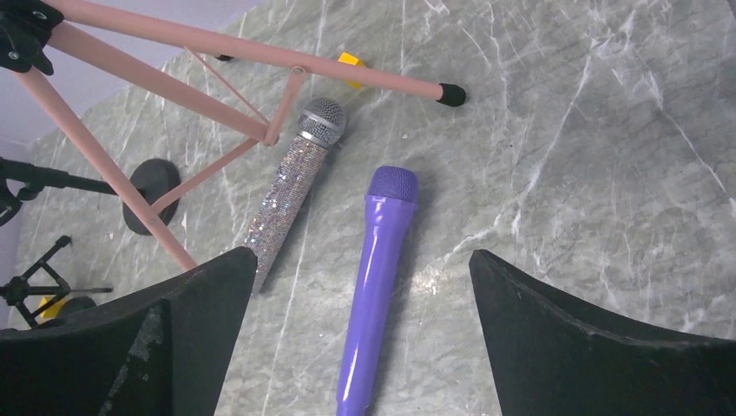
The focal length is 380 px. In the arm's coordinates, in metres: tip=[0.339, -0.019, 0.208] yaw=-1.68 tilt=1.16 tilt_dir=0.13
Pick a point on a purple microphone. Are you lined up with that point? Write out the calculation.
Purple microphone: at (394, 184)
Going straight down, the gripper lands at: (481, 275)
Gap right in the image ~ -0.059 m
Gap up in the image ~ 0.078 m
Image right, in the arm's axes = (cos(yaw), sin(yaw)) = (cos(-1.68), sin(-1.68)) = (-0.109, -0.994)
Image up, in the arm's axes = (-sin(yaw), cos(yaw)) = (0.994, -0.109)
Move = gap right * image right + gap up * image up = -0.059 * (-0.109, -0.994) + 0.078 * (0.994, -0.109) = (0.084, 0.050) m
New position = tip + move = (0.339, -0.019) + (0.084, 0.050) = (0.423, 0.031) m
Length of the move = sqrt(0.084**2 + 0.050**2) = 0.098 m
Lined up (within 0.02 m)? 0.098 >= 0.02, so no
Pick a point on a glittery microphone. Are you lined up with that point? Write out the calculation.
Glittery microphone: at (323, 119)
Going straight down, the gripper lands at: (481, 275)
Gap right in the image ~ -0.134 m
Gap up in the image ~ 0.155 m
Image right, in the arm's axes = (cos(yaw), sin(yaw)) = (cos(-1.68), sin(-1.68)) = (-0.109, -0.994)
Image up, in the arm's axes = (-sin(yaw), cos(yaw)) = (0.994, -0.109)
Move = gap right * image right + gap up * image up = -0.134 * (-0.109, -0.994) + 0.155 * (0.994, -0.109) = (0.169, 0.116) m
New position = tip + move = (0.339, -0.019) + (0.169, 0.116) = (0.508, 0.097) m
Length of the move = sqrt(0.169**2 + 0.116**2) = 0.205 m
Lined up (within 0.02 m)? 0.205 >= 0.02, so no
